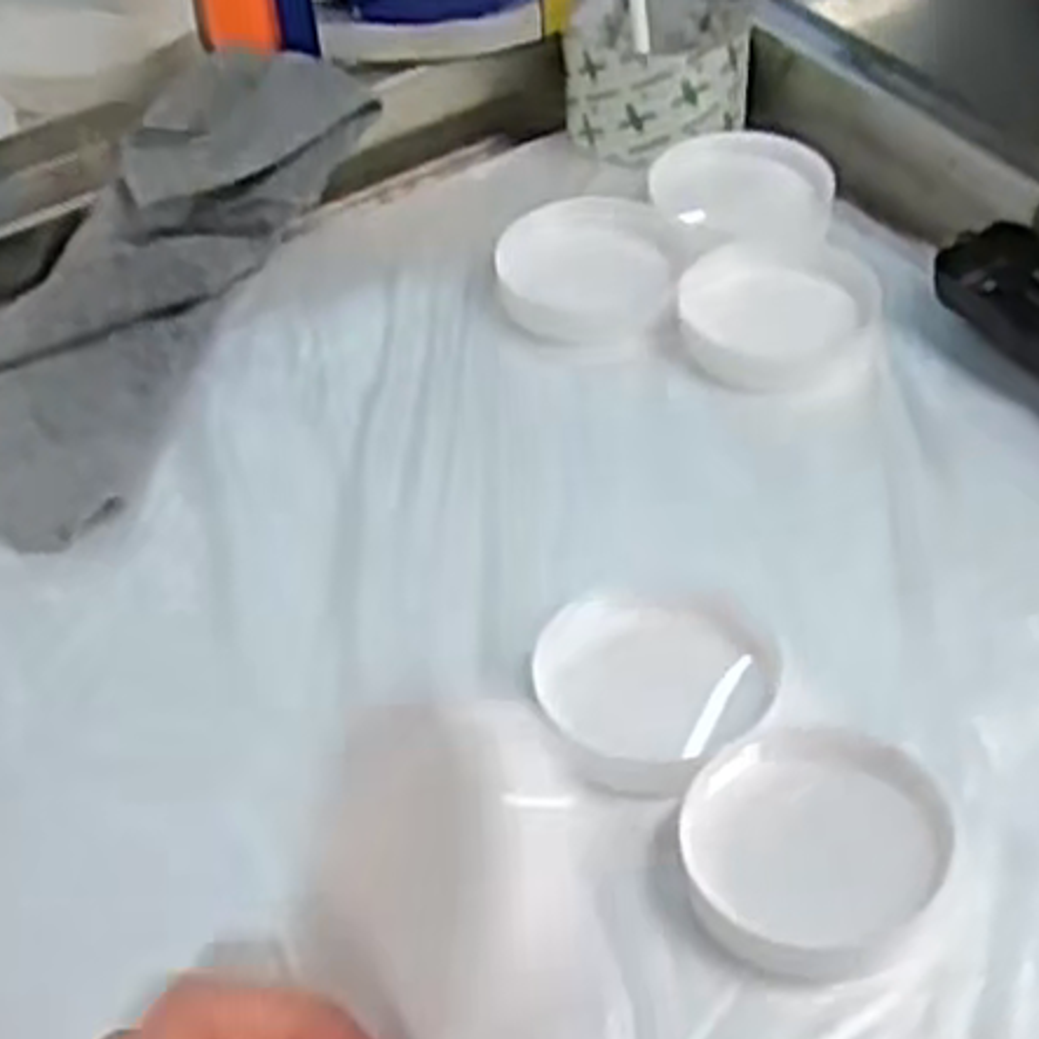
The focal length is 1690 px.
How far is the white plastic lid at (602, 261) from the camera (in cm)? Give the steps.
Edges: (493, 256), (688, 256)
Physical size ~ 7.9 cm
Size in the image = 688 - 493 = 195 px
Depth = focal length * physical size / size in the image = 1690 * 7.9 / 195 = 68.5 cm
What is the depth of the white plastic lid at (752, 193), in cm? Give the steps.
Edges: (646, 178), (834, 196)
Physical size ~ 8.0 cm
Size in the image = sqrt((834 - 646)**2 + (196 - 178)**2) = 189 px
Depth = focal length * physical size / size in the image = 1690 * 8.0 / 189 = 71.5 cm
